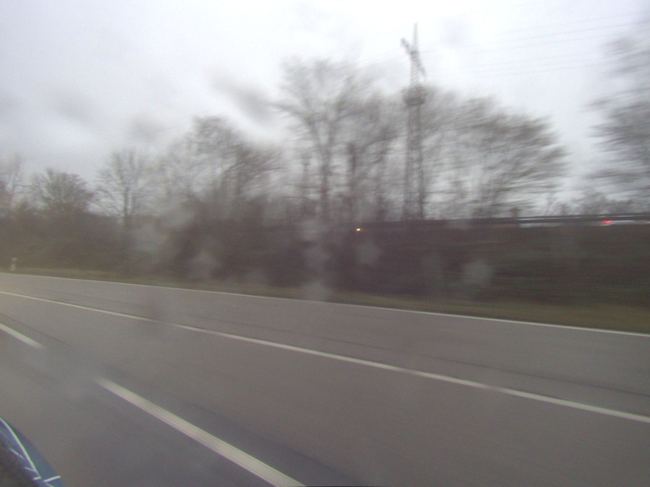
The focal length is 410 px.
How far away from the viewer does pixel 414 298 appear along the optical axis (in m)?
11.6

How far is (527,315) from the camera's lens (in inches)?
340

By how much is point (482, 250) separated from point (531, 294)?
257cm

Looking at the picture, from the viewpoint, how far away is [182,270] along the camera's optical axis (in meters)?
24.6

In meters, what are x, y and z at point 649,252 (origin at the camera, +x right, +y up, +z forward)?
(8.93, -0.23, 10.79)

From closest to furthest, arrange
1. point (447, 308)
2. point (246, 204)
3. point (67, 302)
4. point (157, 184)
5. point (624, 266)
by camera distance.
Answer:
1. point (447, 308)
2. point (67, 302)
3. point (624, 266)
4. point (246, 204)
5. point (157, 184)

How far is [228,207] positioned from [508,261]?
16.8 m

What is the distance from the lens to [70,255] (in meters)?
33.8

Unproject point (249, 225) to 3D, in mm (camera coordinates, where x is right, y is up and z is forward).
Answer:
(-4196, 974, 22946)

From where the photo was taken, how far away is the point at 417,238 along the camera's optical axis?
15.4 m

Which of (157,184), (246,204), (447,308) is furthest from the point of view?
(157,184)

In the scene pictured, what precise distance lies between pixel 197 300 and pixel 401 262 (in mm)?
7650

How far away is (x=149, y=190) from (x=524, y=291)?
4109 centimetres

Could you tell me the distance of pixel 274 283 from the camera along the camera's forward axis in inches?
750

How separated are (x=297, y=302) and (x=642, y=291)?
917 centimetres

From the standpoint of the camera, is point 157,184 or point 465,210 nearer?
point 465,210

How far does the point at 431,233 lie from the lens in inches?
620

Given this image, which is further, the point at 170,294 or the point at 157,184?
the point at 157,184

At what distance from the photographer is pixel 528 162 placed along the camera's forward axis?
85.4ft

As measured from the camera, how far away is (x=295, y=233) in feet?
66.9

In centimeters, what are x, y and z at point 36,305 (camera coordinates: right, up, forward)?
(-757, -160, 1097)

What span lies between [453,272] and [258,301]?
7.03m

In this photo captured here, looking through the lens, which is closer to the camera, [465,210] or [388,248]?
[388,248]
